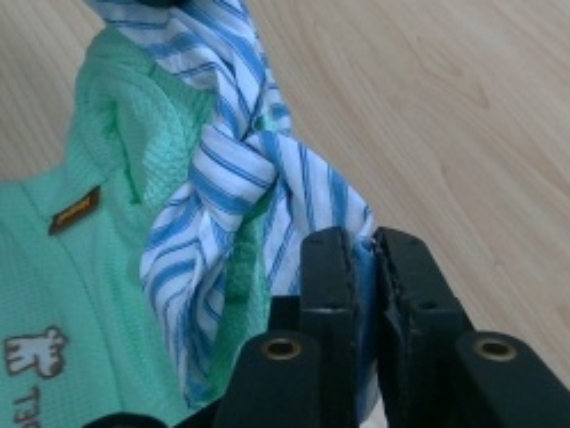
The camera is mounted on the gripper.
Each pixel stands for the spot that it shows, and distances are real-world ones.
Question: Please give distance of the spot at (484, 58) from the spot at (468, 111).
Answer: Going straight from the spot at (484, 58) to the spot at (468, 111) covers 4.4 centimeters.

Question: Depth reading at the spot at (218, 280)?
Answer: The estimated depth of the spot at (218, 280) from the camera is 10.3 centimeters.

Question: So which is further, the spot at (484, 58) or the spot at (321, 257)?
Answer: Of the spot at (484, 58) and the spot at (321, 257), the more distant from the viewpoint is the spot at (484, 58).

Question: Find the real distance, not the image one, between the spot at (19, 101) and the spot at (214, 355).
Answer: The distance separating the spot at (19, 101) and the spot at (214, 355) is roughly 21.5 centimeters.

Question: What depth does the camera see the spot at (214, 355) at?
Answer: Relative to the camera, the spot at (214, 355) sits at a depth of 10.5 centimeters.

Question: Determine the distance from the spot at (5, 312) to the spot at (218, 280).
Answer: The segment joining the spot at (5, 312) and the spot at (218, 280) has a length of 15.4 centimeters.

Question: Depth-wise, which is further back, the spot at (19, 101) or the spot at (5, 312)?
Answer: Seen from the camera, of the spot at (19, 101) and the spot at (5, 312) the further one is the spot at (19, 101).

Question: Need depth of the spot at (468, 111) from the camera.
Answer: Looking through the camera, the spot at (468, 111) is about 27.4 centimeters away.

